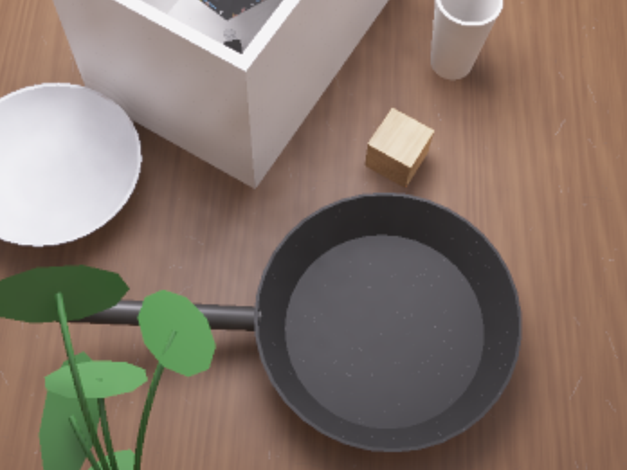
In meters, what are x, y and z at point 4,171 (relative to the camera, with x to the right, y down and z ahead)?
(-0.297, -0.061, 0.937)

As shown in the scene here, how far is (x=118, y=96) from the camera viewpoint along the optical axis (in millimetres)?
936

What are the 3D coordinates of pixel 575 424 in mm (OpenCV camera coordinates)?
(239, 172, 862)

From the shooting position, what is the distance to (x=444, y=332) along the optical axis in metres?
0.89

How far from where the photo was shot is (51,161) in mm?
946

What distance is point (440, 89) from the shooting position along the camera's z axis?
0.99 metres

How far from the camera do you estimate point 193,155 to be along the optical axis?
0.96 m

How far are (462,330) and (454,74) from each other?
0.902 feet

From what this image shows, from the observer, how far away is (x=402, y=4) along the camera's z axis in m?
1.03

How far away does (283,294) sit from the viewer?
0.89m

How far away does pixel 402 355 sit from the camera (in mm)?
879

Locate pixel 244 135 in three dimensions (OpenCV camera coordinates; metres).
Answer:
(-0.061, -0.088, 0.848)

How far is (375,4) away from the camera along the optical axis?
0.99m
